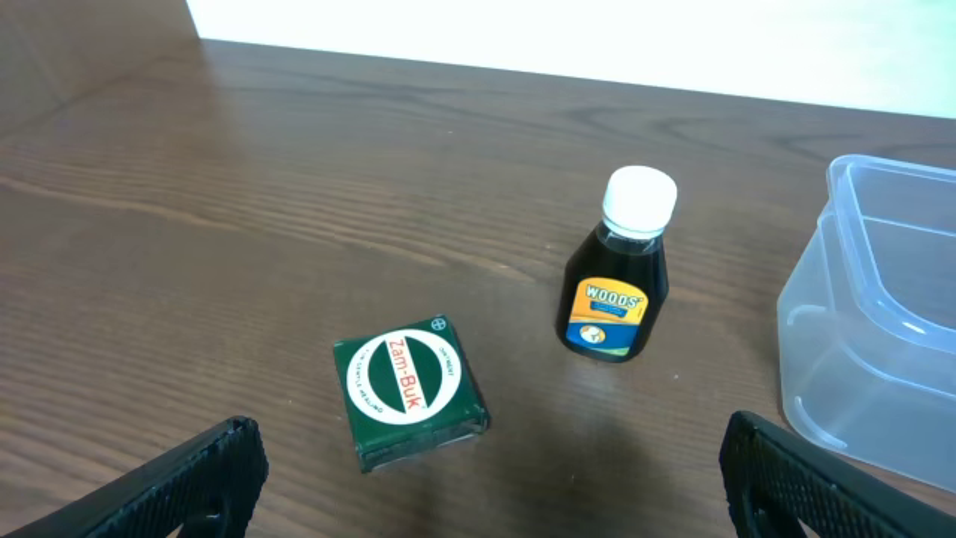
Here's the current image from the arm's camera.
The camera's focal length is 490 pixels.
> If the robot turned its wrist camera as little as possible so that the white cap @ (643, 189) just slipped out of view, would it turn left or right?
left
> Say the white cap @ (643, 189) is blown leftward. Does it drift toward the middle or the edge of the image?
the middle
